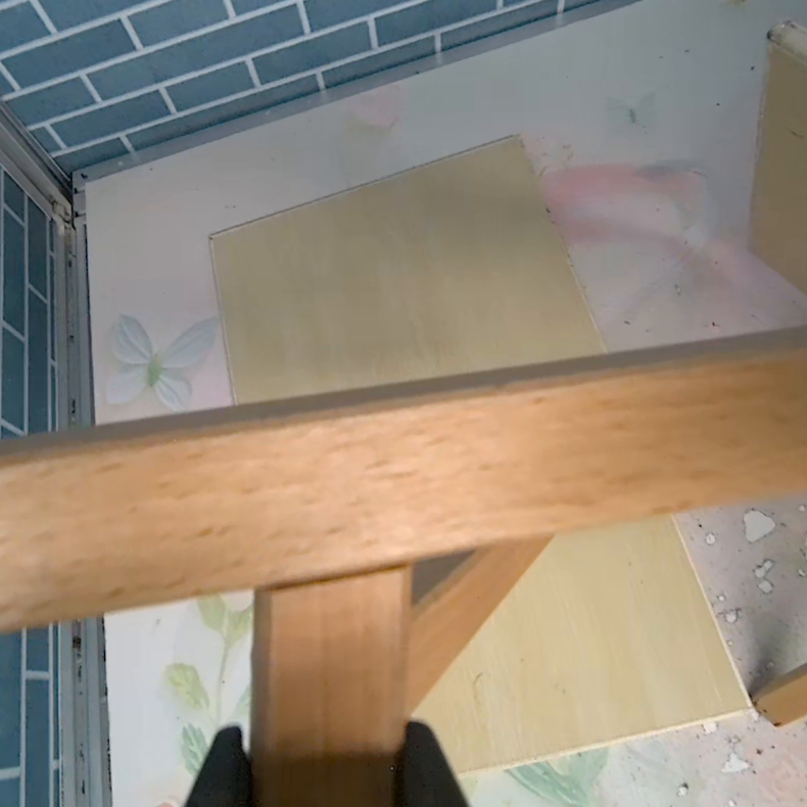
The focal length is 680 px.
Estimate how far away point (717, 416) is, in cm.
7.6
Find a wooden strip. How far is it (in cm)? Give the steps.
Position in the image: (327, 655)
Endpoints: (253, 738), (402, 742)
Span in the image = √((402 - 253)² + (742 - 738)²) = 149 px
Actual span ≈ 1.7 cm
Depth = focal length · actual span / span in the image = 680 · 1.7 / 149 = 7.8 cm
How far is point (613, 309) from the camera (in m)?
0.552
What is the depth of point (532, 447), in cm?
7.4
